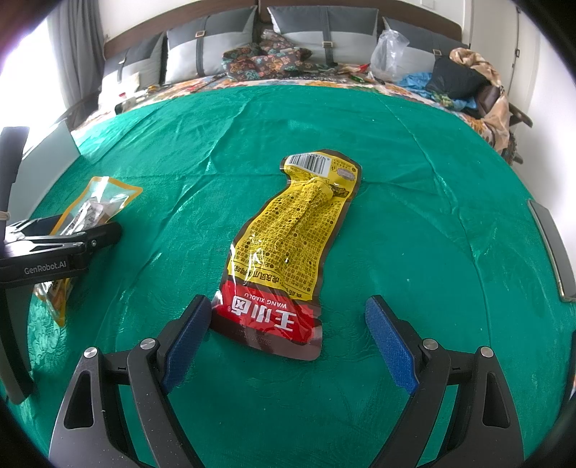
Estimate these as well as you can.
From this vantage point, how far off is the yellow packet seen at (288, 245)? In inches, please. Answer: 5.1 in
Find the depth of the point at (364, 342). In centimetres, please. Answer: 10.5 cm
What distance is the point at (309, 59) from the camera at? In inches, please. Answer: 32.4 in
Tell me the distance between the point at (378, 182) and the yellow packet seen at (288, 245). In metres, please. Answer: 0.112 m
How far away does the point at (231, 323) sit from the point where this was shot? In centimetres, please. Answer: 10.8 cm
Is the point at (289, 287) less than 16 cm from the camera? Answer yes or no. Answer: Yes
